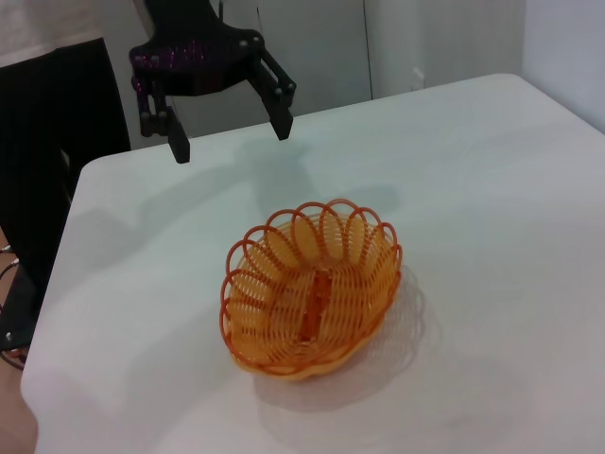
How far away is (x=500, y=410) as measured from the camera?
15.07 inches

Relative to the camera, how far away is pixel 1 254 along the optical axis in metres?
1.745

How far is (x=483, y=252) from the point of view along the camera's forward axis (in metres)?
0.513

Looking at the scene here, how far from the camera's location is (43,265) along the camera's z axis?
4.748ft

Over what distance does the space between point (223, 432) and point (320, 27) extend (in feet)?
4.965

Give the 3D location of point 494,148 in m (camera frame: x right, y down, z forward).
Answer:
(0.212, -0.092, 0.655)

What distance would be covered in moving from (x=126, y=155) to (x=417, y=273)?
0.436 metres

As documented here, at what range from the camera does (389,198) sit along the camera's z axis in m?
0.599

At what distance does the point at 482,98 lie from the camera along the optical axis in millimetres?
762

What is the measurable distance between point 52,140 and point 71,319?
96.4 centimetres

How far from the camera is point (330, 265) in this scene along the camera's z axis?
1.644ft

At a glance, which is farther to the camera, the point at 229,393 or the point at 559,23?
the point at 559,23

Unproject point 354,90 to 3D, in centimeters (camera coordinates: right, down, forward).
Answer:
(14.7, -44.4, 183.8)

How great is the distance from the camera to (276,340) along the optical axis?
43.9cm

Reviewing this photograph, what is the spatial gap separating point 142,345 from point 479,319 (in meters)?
0.271

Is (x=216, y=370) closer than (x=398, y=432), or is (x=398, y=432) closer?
(x=398, y=432)

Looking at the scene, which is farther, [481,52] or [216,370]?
[481,52]

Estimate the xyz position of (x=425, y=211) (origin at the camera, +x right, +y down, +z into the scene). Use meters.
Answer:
(0.117, -0.017, 0.572)

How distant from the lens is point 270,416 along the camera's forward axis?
39.9 cm

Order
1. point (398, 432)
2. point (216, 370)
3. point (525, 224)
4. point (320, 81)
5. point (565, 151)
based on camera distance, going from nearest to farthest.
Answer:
point (398, 432) < point (216, 370) < point (525, 224) < point (565, 151) < point (320, 81)

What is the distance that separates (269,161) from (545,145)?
31.7 cm

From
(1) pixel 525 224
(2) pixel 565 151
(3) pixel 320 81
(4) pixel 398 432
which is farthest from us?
(3) pixel 320 81

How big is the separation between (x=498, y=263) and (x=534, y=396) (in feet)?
0.454
